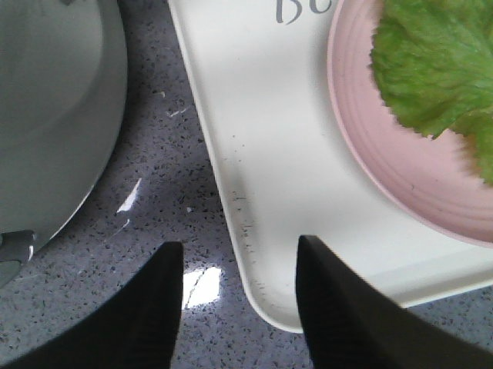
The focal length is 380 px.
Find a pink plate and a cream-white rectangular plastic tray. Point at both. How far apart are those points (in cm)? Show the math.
Pink plate: at (428, 176), depth: about 23.3 cm
Cream-white rectangular plastic tray: at (290, 178), depth: about 23.4 cm
Offset across the image: about 8.4 cm
Depth offset = 23.4 - 23.3 = 0.1 cm
Total distance = sqrt(offset across the image^2 + depth offset^2) = sqrt(8.4^2 + 0.1^2) = 8.4 cm
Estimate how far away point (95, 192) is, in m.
0.24
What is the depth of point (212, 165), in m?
0.23
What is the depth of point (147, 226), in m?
0.24
